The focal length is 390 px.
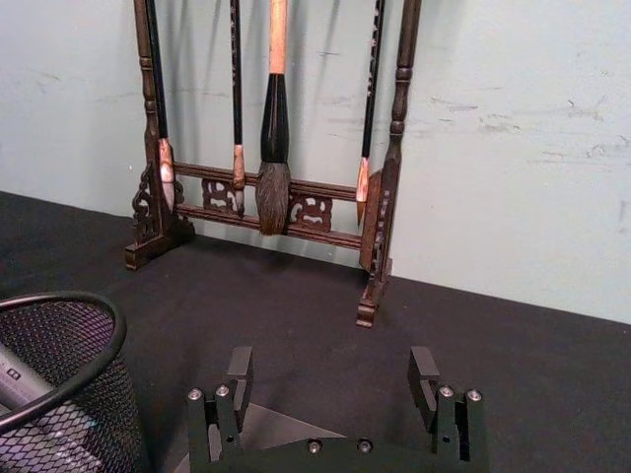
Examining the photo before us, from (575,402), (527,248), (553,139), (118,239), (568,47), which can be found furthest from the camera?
(118,239)

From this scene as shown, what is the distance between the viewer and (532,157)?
331mm

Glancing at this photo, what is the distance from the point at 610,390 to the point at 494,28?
28.6 centimetres

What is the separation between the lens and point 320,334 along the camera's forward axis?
12.58 inches

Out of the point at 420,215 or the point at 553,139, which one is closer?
the point at 553,139

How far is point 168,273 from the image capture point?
402 millimetres

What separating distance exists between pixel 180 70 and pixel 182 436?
14.68 inches

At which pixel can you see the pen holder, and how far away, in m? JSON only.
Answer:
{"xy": [62, 419], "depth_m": 0.136}

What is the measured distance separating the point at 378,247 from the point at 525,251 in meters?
0.15

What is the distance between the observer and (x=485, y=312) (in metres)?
0.35

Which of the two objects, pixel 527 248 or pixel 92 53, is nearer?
pixel 527 248

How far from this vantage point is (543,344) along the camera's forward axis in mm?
315

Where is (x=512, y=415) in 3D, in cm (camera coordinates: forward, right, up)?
(24.8, 12.8, -11.5)

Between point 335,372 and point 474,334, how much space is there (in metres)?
0.13

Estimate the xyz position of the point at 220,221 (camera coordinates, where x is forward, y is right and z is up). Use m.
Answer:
(0.403, -0.096, 0.016)

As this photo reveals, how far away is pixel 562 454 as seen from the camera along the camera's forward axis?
22.3 centimetres

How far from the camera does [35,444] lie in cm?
12.9

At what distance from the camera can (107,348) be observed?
0.15 m
